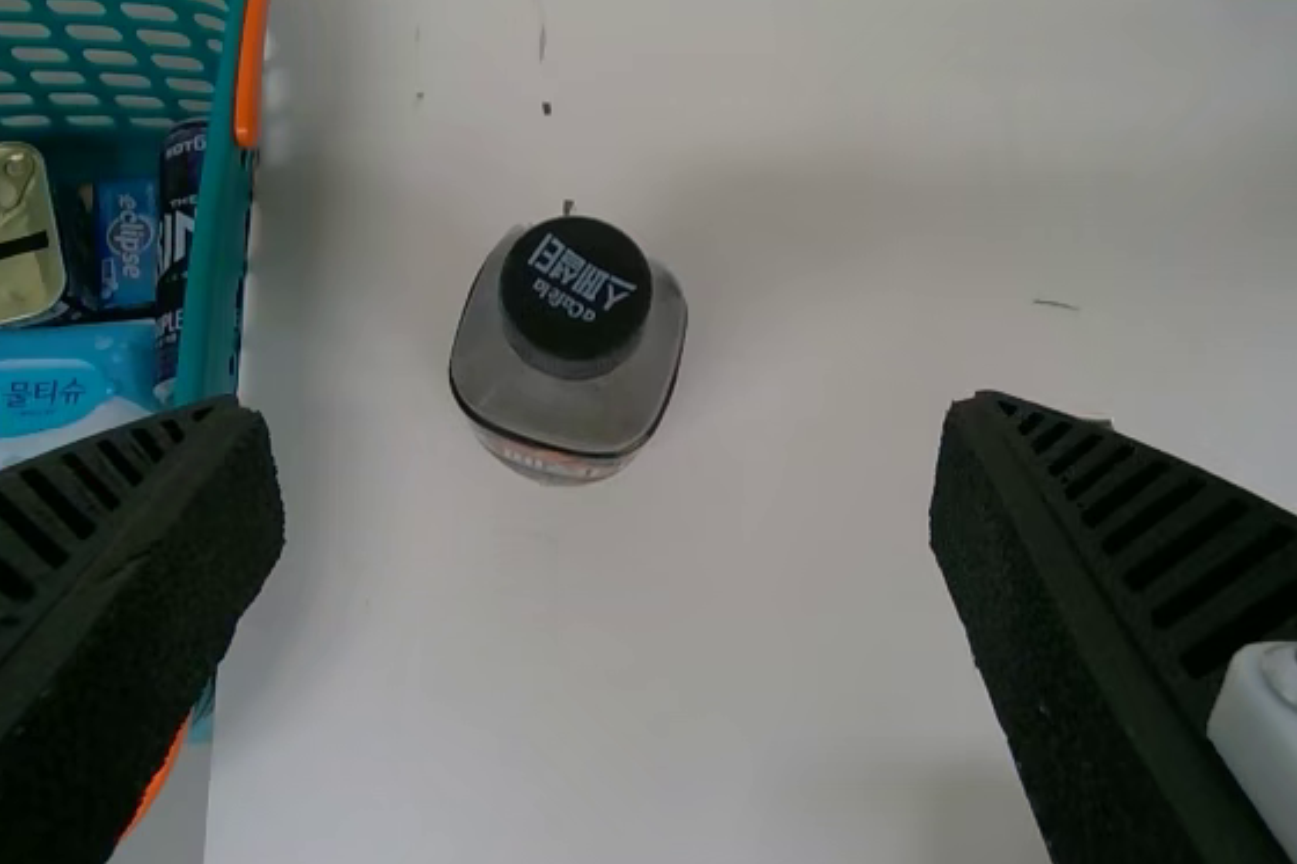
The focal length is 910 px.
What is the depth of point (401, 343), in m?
0.38
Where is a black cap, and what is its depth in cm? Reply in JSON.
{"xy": [573, 279], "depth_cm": 22.1}
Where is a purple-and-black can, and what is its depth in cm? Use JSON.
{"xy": [184, 156], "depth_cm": 48.0}
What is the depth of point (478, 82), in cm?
42.2
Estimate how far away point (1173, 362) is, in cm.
43.0
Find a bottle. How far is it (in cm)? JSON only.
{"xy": [563, 367], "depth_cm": 22.1}
